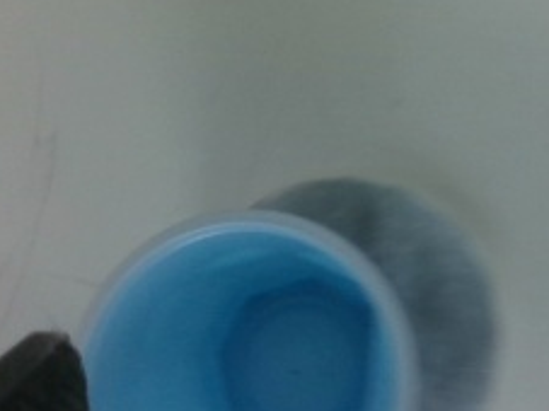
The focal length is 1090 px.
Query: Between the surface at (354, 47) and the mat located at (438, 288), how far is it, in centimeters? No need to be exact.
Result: Looks like 7 cm.
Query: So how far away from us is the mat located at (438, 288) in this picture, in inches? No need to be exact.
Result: About 11 in from the camera.
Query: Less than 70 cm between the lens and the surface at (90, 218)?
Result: yes
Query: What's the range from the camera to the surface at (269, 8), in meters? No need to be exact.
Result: The camera is 0.31 m from the surface at (269, 8).
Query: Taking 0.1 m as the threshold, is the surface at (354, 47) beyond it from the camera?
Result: yes
